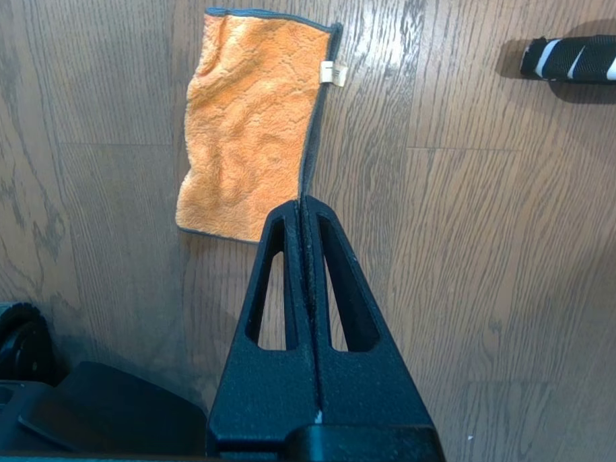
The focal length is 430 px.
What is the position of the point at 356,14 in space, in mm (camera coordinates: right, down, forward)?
(46, -209, 424)

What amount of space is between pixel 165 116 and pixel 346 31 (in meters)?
0.203

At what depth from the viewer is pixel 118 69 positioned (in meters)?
0.427

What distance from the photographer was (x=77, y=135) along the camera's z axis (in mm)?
448

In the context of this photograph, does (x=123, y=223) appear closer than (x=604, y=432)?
Yes

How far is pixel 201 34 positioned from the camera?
0.421 m

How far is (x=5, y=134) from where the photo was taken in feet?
1.451

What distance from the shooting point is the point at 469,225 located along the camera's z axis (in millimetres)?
513

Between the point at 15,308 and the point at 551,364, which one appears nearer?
the point at 15,308

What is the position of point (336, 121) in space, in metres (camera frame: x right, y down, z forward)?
(0.029, -0.115, 0.460)

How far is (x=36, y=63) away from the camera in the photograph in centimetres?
41.9

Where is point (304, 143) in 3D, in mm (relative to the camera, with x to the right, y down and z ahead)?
(-5, -91, 456)

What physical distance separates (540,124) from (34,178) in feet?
1.816

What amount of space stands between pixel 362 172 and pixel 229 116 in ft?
0.507

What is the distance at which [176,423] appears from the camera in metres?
0.516

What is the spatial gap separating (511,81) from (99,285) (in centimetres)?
51.5

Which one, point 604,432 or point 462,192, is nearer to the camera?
point 462,192

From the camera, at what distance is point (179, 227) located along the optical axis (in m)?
0.494

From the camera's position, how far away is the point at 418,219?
0.506 metres

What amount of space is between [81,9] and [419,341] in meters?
0.536

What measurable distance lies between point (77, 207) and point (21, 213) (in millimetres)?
70
